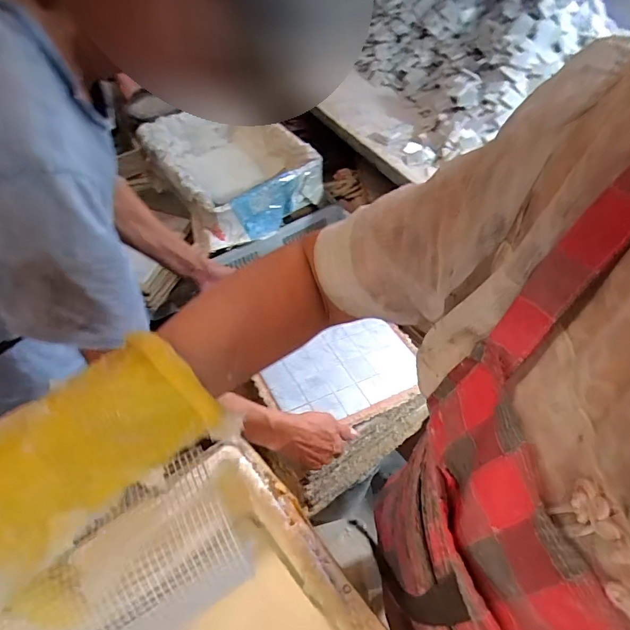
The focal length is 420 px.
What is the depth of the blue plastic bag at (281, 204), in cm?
134.3
